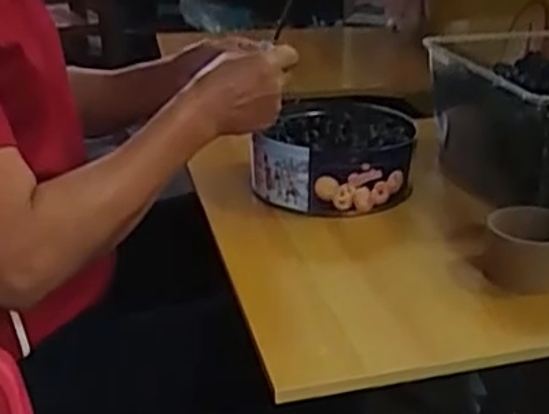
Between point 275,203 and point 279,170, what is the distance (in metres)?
0.04

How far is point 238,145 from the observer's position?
1020mm

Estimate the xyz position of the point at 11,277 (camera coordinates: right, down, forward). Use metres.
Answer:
(-0.214, 0.058, 0.644)

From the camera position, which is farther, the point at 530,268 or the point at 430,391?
the point at 430,391

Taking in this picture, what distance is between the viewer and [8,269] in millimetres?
636

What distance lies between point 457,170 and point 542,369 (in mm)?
313

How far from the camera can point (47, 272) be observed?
655mm

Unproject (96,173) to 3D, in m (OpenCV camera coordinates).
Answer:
(-0.165, -0.031, 0.735)

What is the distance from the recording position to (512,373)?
42.90 inches

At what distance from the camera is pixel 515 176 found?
0.86 m

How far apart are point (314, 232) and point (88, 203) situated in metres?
0.26

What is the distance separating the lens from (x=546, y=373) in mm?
1060

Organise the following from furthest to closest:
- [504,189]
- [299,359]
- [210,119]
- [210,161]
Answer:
[210,161]
[504,189]
[210,119]
[299,359]

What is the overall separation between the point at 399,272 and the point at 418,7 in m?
1.45

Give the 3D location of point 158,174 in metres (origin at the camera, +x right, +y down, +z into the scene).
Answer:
(-0.109, -0.030, 0.741)

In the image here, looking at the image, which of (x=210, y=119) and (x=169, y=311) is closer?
(x=210, y=119)

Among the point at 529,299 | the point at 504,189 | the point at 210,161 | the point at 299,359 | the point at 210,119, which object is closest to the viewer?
the point at 299,359

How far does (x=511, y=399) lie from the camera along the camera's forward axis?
1104mm

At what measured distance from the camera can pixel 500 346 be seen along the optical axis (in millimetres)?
619

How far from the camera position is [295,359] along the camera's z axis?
0.61 meters

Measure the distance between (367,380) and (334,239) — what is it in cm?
28.2

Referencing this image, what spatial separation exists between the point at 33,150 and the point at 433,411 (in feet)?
2.29

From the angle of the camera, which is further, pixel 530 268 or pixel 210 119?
pixel 210 119
